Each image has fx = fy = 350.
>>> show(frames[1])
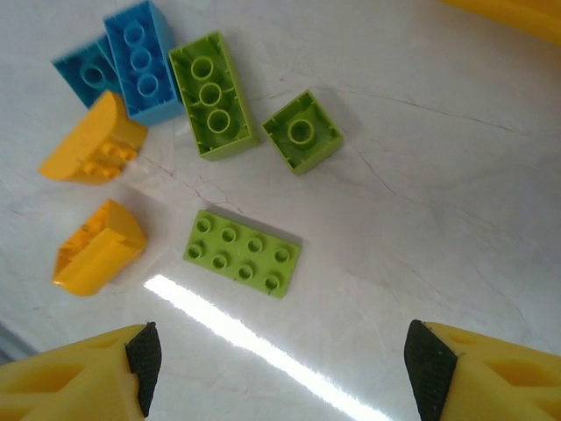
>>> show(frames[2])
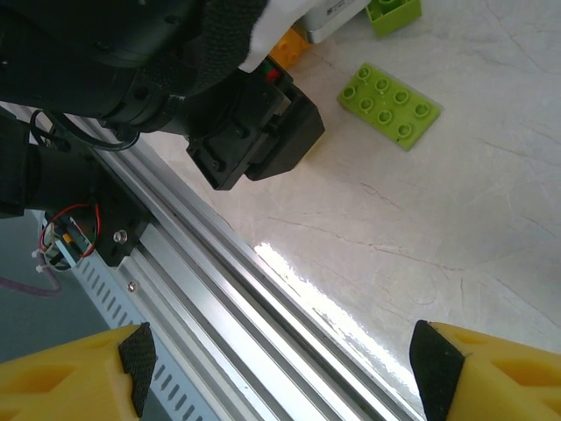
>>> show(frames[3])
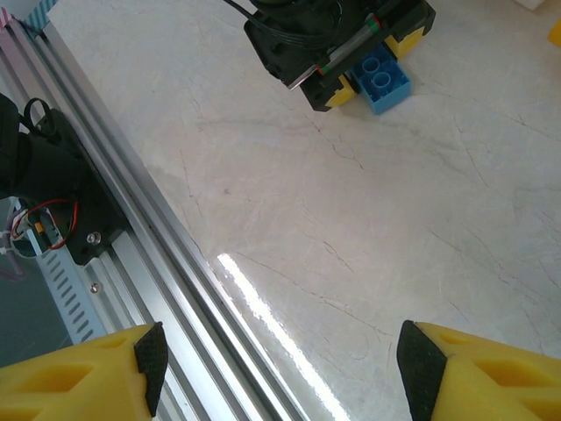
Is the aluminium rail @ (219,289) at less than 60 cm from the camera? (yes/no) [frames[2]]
Yes
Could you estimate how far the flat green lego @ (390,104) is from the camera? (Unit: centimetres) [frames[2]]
I'd estimate 22.8 cm.
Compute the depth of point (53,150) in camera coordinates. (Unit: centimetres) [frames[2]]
Approximately 32.6 cm.
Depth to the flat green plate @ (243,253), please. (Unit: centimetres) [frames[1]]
It's about 19.6 cm away.
